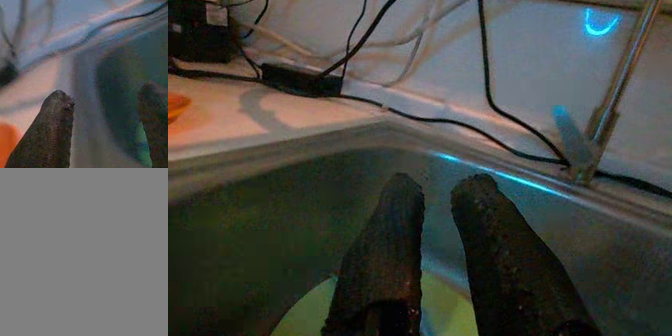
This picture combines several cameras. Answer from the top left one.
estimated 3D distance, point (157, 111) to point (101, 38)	412 millimeters
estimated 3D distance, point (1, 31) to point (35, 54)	84 millimeters
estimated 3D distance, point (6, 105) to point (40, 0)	225 millimeters
